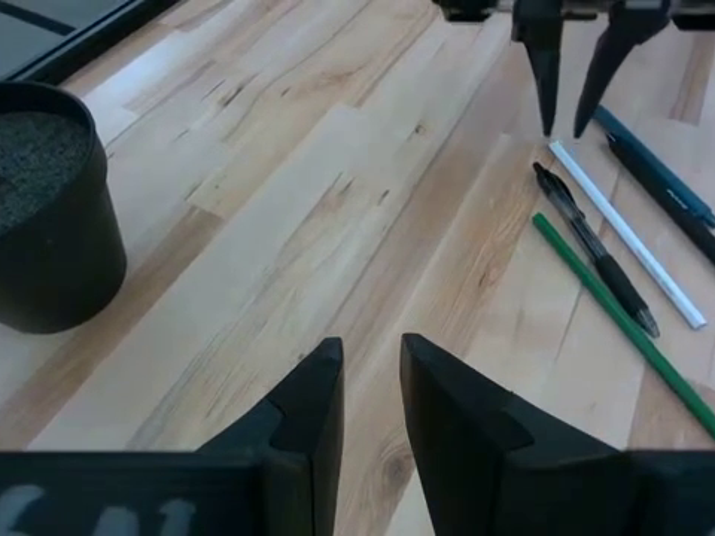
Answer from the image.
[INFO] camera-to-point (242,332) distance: 276 millimeters.
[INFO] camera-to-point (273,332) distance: 277 millimeters.
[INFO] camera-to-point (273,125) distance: 383 millimeters.
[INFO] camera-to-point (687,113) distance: 407 millimeters.
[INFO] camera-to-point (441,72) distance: 431 millimeters.
